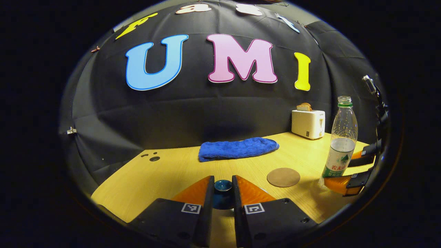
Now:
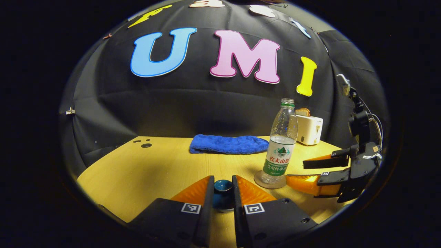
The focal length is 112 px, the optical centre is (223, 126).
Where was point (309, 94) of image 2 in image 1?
[307, 88]
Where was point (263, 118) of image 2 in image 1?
[267, 119]
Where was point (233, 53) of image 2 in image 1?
[228, 57]
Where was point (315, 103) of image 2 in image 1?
[314, 96]
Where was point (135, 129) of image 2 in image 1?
[140, 143]
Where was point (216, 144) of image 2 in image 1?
[224, 150]
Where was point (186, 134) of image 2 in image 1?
[193, 143]
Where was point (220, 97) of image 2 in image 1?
[222, 103]
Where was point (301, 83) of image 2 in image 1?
[298, 78]
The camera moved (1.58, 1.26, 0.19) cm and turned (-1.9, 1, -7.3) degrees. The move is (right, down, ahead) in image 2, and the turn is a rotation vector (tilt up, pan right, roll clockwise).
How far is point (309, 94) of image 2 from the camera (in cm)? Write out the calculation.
Match in image 1: (307, 88)
Lens distortion: too large to triangulate
Depth by eye ~ 50.5 cm
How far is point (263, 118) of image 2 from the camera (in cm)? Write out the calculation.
Match in image 1: (267, 119)
Lens distortion: small
Without the rotation = (267, 119) rotated by (1.9, -1, 7.3) degrees = (266, 121)
Disparity in x = 266 - 263 = 3 px, too small to triangulate
Depth by eye ~ 55.4 cm
